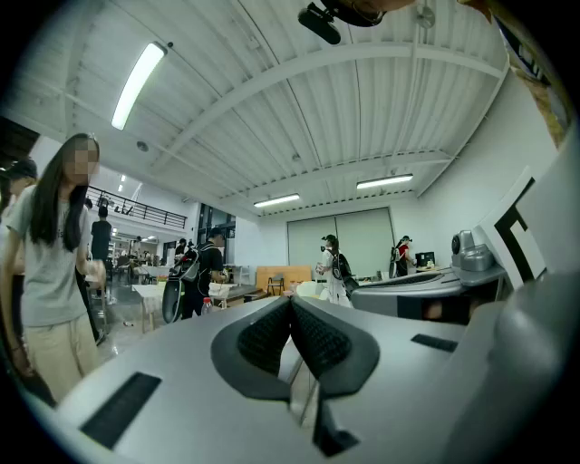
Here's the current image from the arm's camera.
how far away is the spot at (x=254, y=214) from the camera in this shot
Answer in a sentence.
The spot at (x=254, y=214) lies at roughly 532 centimetres from the camera.

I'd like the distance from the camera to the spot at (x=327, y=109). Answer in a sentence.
The spot at (x=327, y=109) sits 145 centimetres from the camera.

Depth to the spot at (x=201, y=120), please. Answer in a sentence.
The photo places the spot at (x=201, y=120) at a depth of 126 centimetres.

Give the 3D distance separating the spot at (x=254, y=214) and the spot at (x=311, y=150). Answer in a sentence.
Measured point to point, the spot at (x=254, y=214) and the spot at (x=311, y=150) are 363 centimetres apart.

